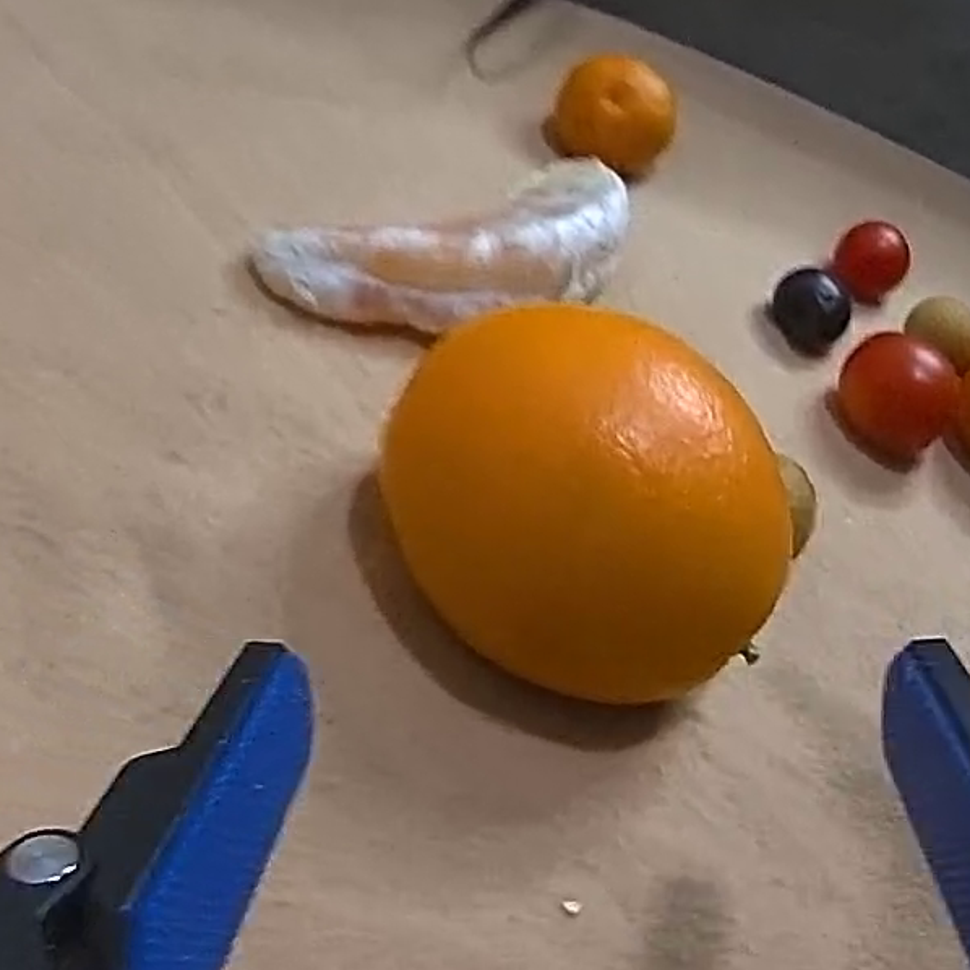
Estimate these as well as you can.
If the camera may only move in a straight line, which of the large orange at <581, 482> or the peeled citrus segment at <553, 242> is the shorter trip to bump? Answer: The large orange.
Suppose a depth sensor's output is colored so far things are bright and near things are dark. Which of the peeled citrus segment or the large orange at <581, 482> shows up brighter? Answer: The peeled citrus segment.
